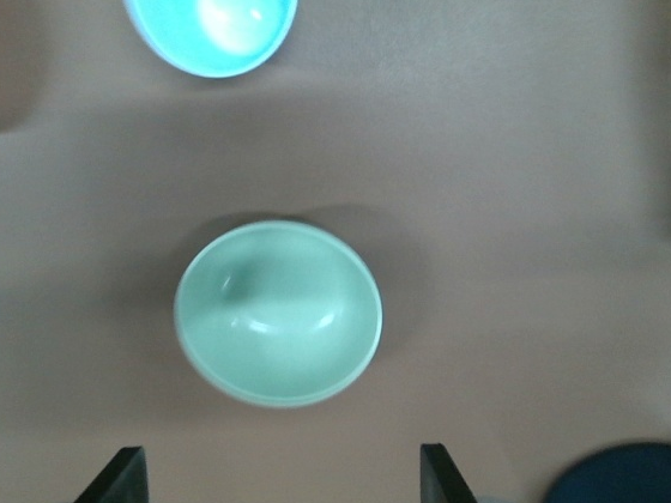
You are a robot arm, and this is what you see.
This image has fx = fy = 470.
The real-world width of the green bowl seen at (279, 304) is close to 0.139 m.
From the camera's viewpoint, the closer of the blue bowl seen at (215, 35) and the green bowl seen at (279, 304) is the blue bowl.
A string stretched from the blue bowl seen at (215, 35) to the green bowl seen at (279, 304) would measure 0.183 m.
